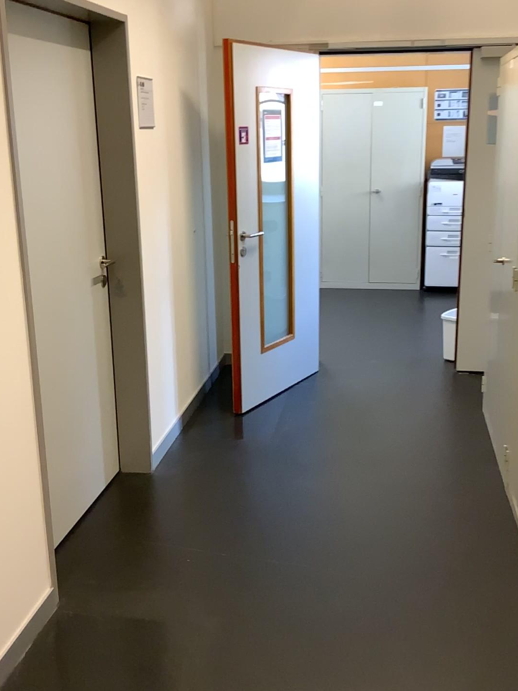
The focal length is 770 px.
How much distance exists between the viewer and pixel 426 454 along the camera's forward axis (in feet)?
12.4

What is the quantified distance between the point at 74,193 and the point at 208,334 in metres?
1.91

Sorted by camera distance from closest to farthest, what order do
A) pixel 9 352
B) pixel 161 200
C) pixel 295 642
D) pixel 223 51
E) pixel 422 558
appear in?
pixel 9 352
pixel 295 642
pixel 422 558
pixel 161 200
pixel 223 51

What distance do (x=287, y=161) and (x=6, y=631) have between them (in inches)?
120

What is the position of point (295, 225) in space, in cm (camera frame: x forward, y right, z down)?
(467, 22, -73)

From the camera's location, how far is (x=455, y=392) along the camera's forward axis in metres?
4.64

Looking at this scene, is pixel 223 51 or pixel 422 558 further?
pixel 223 51

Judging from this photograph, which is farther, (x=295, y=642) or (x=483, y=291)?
(x=483, y=291)

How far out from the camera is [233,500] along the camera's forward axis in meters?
3.38

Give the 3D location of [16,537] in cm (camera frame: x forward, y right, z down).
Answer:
(243, -74, 59)

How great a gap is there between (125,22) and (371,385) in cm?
260

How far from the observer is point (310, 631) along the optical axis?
8.26ft

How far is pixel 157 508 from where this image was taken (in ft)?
10.9

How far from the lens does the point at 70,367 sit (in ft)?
10.3

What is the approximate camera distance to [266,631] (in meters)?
2.53

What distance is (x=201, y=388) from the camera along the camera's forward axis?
15.7ft

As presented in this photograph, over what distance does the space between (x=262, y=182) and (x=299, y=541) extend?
2.07 metres

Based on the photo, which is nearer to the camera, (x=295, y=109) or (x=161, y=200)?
(x=161, y=200)

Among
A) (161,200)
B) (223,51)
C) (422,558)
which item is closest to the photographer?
(422,558)

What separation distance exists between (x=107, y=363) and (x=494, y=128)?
104 inches

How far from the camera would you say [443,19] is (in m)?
4.43

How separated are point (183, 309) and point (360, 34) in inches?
77.1

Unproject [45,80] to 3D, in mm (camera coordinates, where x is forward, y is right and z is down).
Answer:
(2778, -773, -958)
